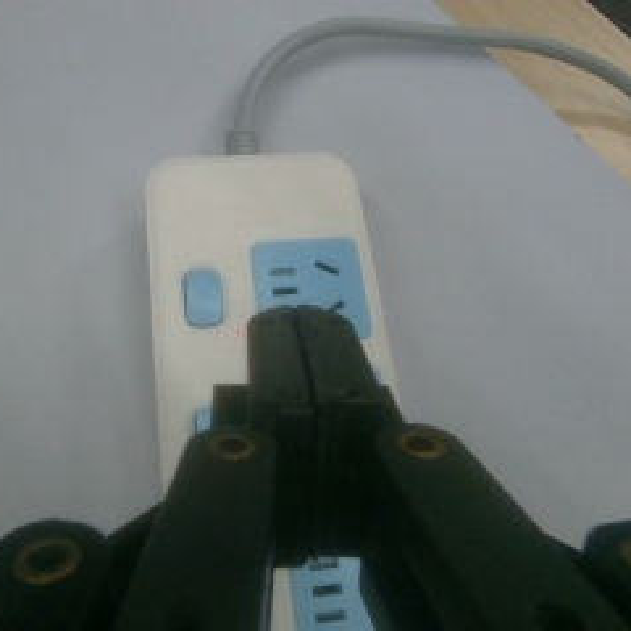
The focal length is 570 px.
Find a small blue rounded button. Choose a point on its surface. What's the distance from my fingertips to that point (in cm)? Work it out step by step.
Where the fingertips would meet: at (288, 348), depth ≈ 11.2 cm
Small blue rounded button: at (201, 298), depth ≈ 17.3 cm
Ahead = object depth − fingertip depth = 17.3 − 11.2 = 6.1 cm
Right of the fingertips ≈ -2.2 cm
Down from the fingertips ≈ -1.2 cm
Distance = √(ahead² + right² + down²) = √(6.1² + (-2.2)² + (-1.2)²) = 6.6 cm
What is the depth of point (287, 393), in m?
0.087
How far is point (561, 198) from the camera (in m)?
0.236
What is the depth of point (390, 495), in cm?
6.9
